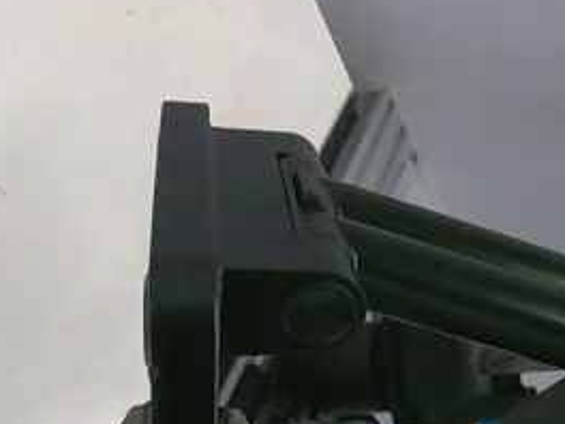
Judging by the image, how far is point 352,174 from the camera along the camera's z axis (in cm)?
71.7

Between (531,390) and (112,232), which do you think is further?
(531,390)

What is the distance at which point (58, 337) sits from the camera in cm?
40.6

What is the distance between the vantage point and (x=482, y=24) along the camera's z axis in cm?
74.0

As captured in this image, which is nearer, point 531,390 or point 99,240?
point 99,240

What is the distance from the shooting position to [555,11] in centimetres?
71.8

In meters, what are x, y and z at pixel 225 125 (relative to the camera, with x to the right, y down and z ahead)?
(-0.039, -0.056, 0.570)

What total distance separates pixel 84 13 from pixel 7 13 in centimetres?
5.7

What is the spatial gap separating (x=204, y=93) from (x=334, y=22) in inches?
10.09

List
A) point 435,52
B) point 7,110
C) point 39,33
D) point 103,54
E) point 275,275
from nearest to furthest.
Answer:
point 275,275 → point 7,110 → point 39,33 → point 103,54 → point 435,52

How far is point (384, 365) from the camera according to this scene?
53.5 cm

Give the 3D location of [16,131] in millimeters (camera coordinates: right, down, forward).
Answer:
(-130, -39, 407)

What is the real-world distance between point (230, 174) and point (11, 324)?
28.1cm

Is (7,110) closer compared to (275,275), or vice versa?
(275,275)

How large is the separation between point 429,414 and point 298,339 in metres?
0.406

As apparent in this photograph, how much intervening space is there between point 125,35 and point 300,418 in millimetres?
273

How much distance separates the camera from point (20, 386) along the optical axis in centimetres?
37.8

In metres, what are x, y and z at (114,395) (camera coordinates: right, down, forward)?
(-0.089, 0.097, 0.432)

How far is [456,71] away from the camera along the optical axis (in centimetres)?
77.2

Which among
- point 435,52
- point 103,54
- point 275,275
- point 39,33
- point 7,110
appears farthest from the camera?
point 435,52

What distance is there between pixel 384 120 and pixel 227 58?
242mm

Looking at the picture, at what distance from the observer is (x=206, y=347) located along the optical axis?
0.325ft

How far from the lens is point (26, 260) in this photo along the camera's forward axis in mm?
397
